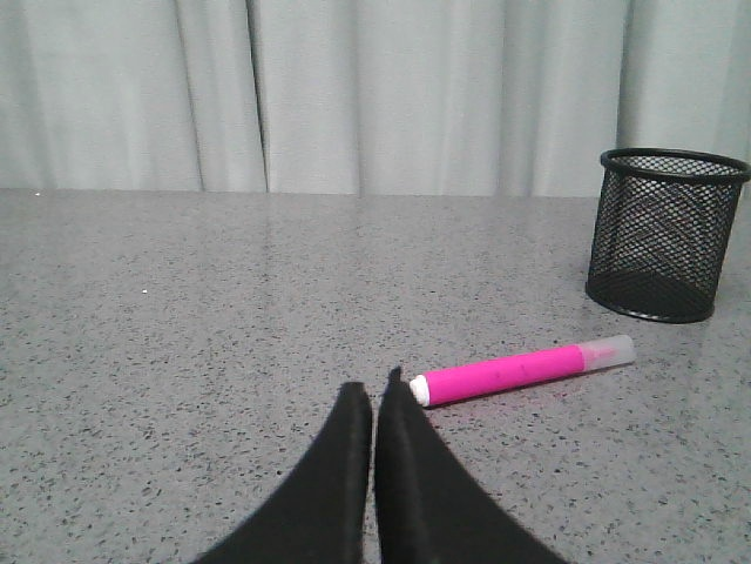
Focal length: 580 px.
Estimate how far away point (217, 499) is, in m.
0.23
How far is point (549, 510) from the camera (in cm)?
22.5
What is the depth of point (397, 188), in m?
0.68
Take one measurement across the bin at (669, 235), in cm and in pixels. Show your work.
True size ≈ 12.3 cm
Edge pixels: (657, 321), (677, 150)
Apparent size = √((677 − 657)² + (321 − 150)²) = 172 px
